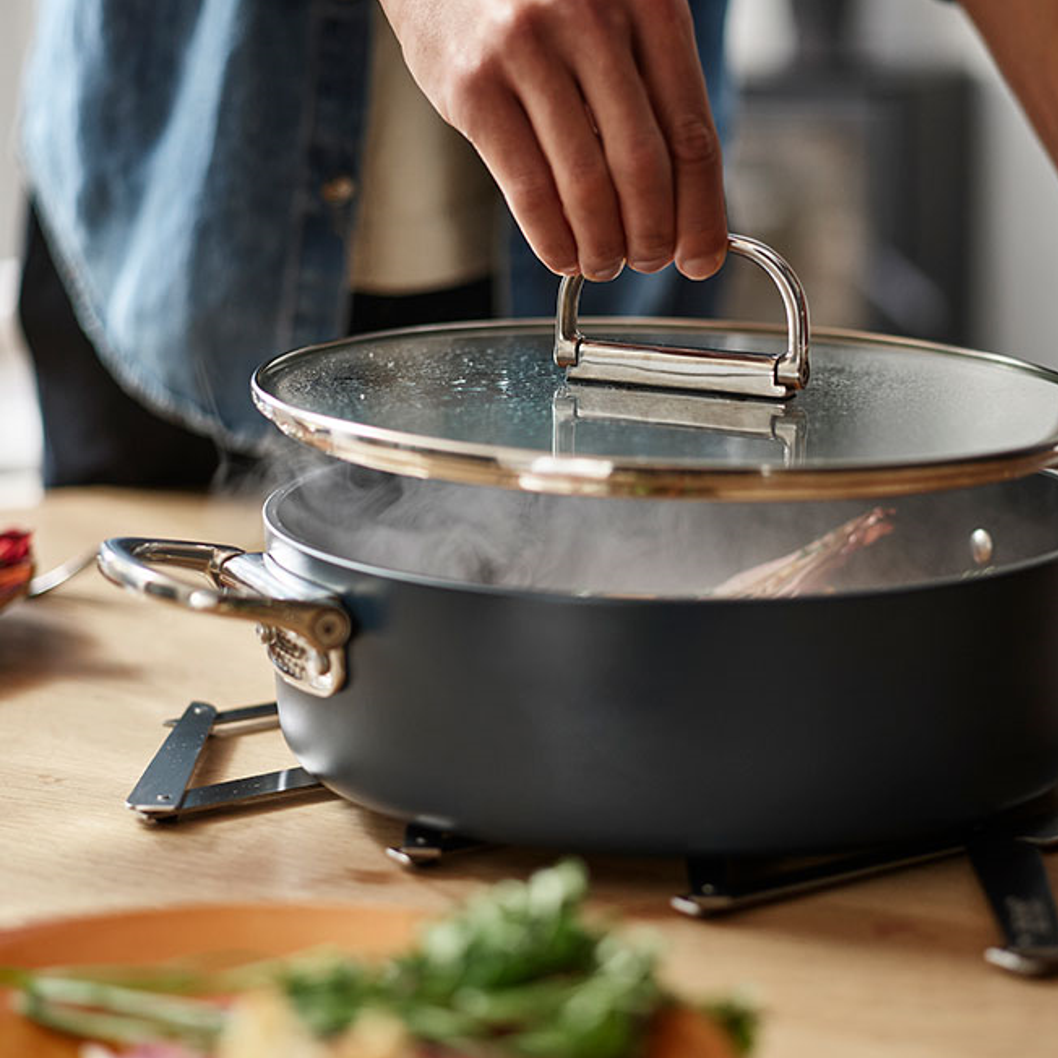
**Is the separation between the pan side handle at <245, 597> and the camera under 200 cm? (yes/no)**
Yes.

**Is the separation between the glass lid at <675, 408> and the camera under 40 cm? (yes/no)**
No.

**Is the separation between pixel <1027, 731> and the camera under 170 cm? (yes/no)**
Yes.

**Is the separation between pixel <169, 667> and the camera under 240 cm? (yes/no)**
Yes.

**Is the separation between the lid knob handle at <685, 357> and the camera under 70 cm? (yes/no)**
No.

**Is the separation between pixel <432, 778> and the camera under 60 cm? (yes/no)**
No.

